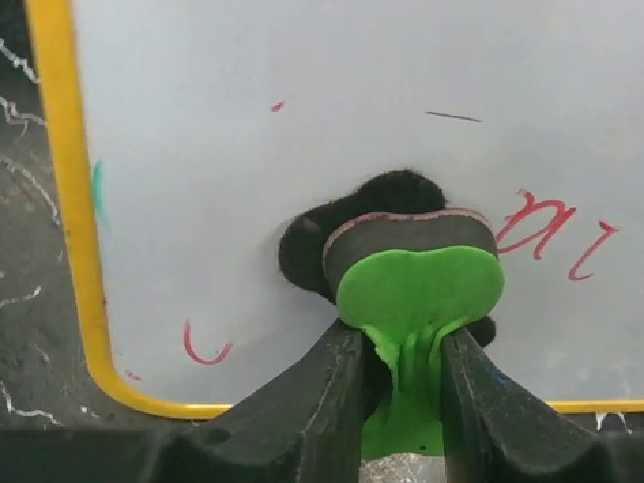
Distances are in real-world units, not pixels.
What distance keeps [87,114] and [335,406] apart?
67mm

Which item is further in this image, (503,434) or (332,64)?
(332,64)

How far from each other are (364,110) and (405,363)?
5.4cm

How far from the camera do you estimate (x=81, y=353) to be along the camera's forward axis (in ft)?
0.595

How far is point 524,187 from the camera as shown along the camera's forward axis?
0.121 metres

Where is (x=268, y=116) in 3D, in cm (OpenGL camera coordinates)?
(-0.9, 2.3, -11.1)

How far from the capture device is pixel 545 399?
0.171 m

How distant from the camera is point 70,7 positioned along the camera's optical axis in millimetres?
100

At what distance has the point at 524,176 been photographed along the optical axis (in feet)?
0.390

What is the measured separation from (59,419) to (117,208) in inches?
3.29

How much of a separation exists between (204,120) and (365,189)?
0.033 metres

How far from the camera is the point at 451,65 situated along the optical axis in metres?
0.104

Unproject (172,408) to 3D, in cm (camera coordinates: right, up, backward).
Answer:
(-4.0, -4.5, -16.4)

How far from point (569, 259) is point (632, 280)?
0.022 metres

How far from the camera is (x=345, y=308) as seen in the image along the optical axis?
0.119 m

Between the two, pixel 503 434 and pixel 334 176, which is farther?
pixel 334 176

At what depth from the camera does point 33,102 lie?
0.201 m

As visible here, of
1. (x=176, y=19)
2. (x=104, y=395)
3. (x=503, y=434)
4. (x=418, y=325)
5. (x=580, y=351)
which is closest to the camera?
(x=503, y=434)

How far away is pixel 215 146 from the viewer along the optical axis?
114 mm

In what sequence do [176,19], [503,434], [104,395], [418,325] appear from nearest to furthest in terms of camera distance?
[503,434]
[176,19]
[418,325]
[104,395]

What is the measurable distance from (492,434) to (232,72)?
0.240 feet

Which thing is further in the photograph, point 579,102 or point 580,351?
point 580,351

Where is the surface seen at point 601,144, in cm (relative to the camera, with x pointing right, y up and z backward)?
(5.7, 2.0, -11.4)
